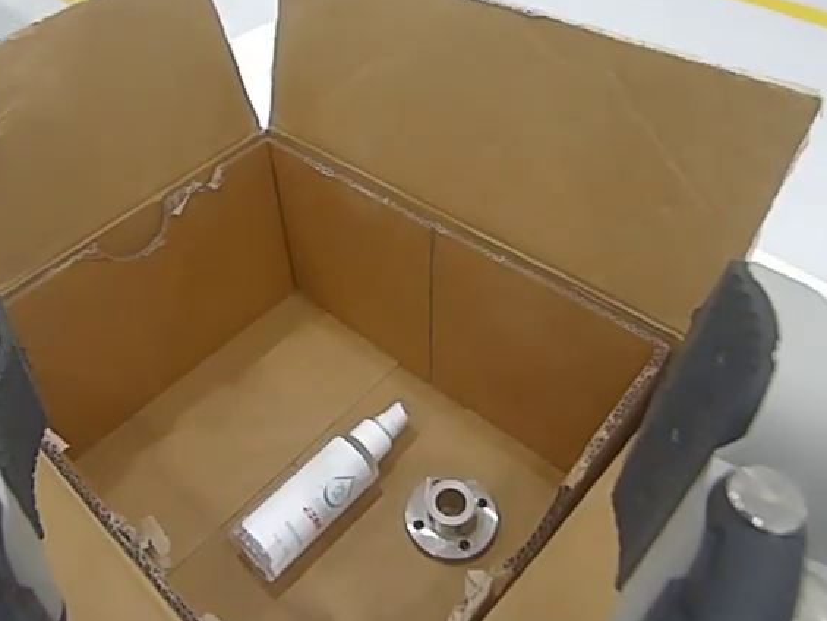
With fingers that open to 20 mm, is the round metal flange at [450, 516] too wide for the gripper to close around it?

yes

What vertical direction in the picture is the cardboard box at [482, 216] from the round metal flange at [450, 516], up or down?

up

